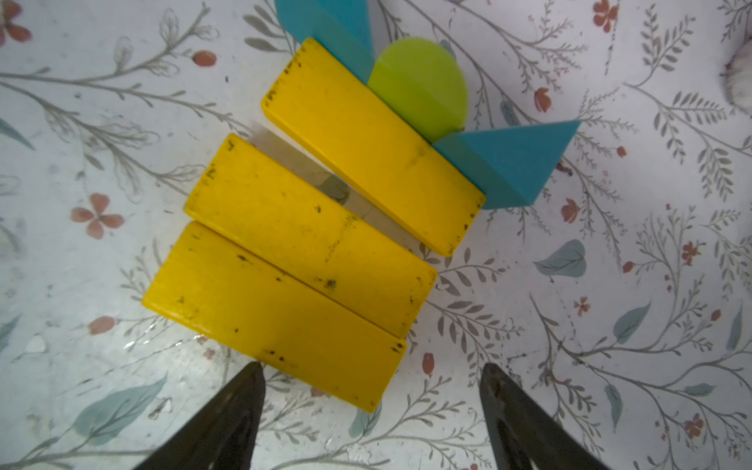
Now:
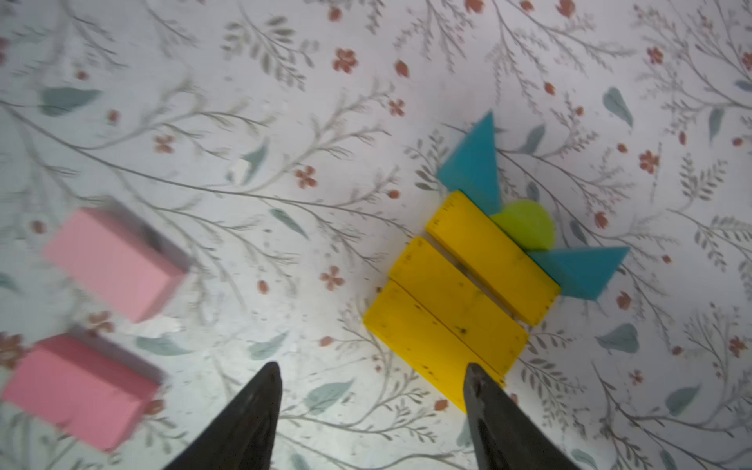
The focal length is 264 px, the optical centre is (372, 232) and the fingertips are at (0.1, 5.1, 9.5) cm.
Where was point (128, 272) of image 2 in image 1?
out of view
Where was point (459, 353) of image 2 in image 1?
[329, 319]
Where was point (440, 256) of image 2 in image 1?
[272, 164]
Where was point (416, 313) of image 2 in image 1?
[242, 269]
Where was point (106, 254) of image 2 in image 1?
out of view
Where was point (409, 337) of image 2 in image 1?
[233, 311]
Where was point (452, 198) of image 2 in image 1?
[300, 52]
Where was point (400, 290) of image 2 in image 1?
[204, 233]
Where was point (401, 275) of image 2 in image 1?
[202, 207]
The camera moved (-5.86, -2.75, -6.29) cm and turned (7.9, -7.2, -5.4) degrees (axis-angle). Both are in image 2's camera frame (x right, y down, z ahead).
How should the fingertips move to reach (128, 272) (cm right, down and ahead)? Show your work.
In image 1: out of view, so can't triangulate
Depth ~ 14.1 cm
Right of the camera = (x - centre x) * depth / focal length = (128 - 372) * 14.1 / 264 = -13.0 cm
Down from the camera = (y - centre y) * depth / focal length = (272 - 232) * 14.1 / 264 = 2.1 cm
Offset = (right, down, depth) - fingertips = (-13.0, 2.1, 14.1) - (0.1, 5.1, 9.5) = (-13.1, -3.0, 4.6) cm
If I closed now, would that point be between the fingertips? no
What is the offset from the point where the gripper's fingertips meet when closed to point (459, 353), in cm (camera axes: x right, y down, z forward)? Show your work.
In image 1: (329, 319)
Lens distortion: small
Corrected for the turn = (329, 319) rotated by (-7.9, 7.2, 5.4) degrees = (351, 357)
Parallax in x = 351 - 459 = -108 px
Pixels from centre = 351 - 372 = -21 px
Depth = (focal length * move right - pixels from centre * move ahead) / parallax = (264 * (-5.86) - (-21) * (-6.29)) / (-108) = (-1547.04 - 132.09) / (-108) = -1679.13 / (-108) = 15.5 cm
Right of the camera ~ 5.1 cm
Down from the camera ~ 6.7 cm
Offset = (right, down, depth) - fingertips = (5.1, 6.7, 15.5) - (0.1, 5.1, 9.5) = (5.0, 1.6, 6.0) cm
If I closed now, would that point be between the fingertips? no
